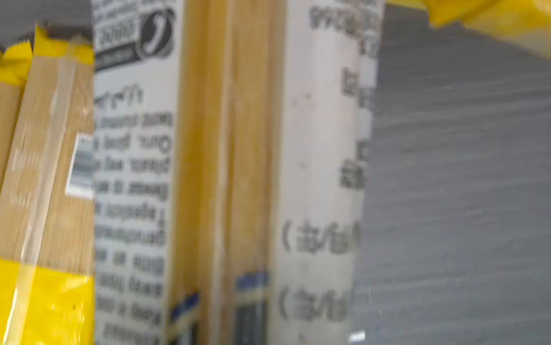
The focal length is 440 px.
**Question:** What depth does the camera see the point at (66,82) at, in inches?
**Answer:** 11.0

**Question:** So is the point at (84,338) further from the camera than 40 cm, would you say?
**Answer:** No

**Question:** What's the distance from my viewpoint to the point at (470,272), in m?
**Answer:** 0.327

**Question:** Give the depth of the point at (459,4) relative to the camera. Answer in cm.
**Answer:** 15.9

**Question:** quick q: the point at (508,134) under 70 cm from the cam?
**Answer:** Yes

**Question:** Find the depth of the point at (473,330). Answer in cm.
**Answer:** 32.7

